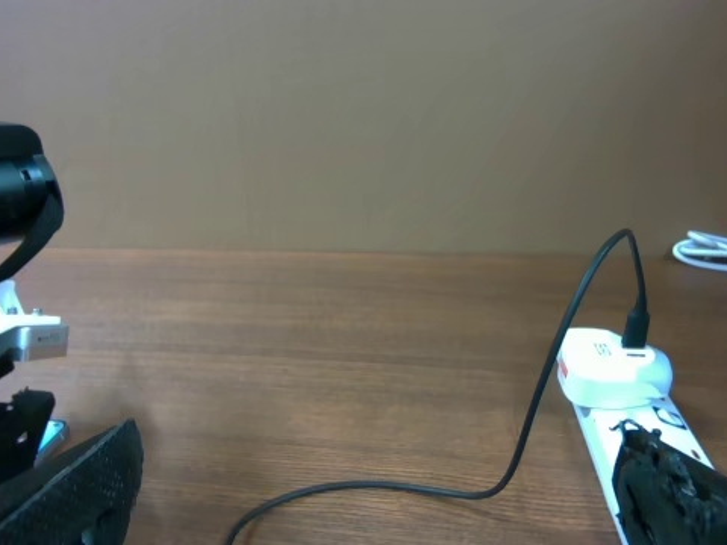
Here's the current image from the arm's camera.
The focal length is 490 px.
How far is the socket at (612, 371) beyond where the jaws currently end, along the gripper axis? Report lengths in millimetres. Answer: 198
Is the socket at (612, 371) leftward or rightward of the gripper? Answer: right
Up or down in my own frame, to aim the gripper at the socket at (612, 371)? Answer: down
